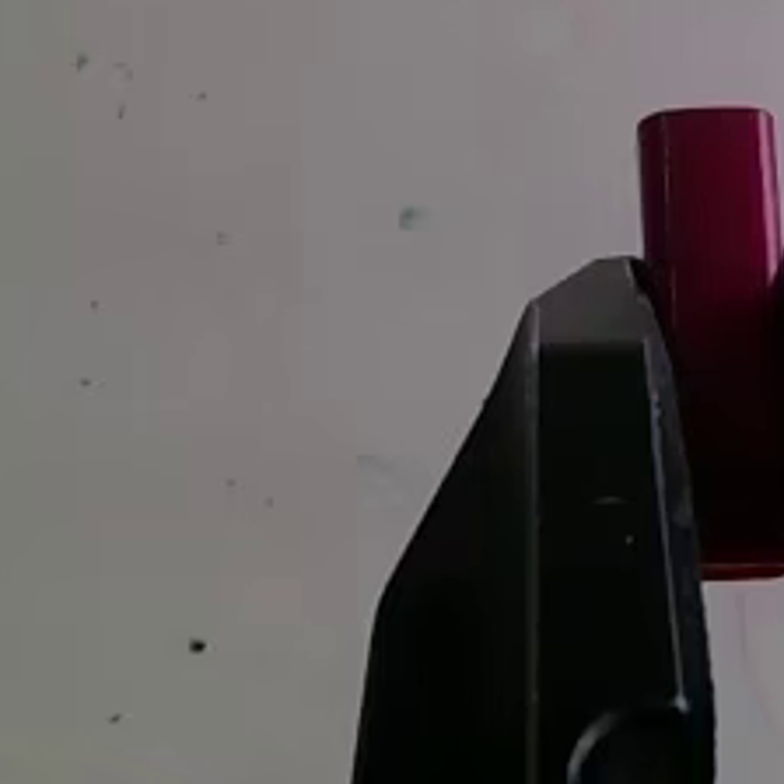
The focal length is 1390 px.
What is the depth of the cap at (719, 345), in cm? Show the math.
Physical size ≈ 3.3 cm
Edge pixels: (703, 111), (736, 578)
Size in pixels = sqrt((736 - 703)^2 + (578 - 111)^2) = 468 px
Depth = focal length * physical size / size in pixels = 1390 * 3.3 / 468 = 9.8 cm
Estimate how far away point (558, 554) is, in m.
0.07
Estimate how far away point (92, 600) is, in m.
0.18
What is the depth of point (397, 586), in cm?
6.7
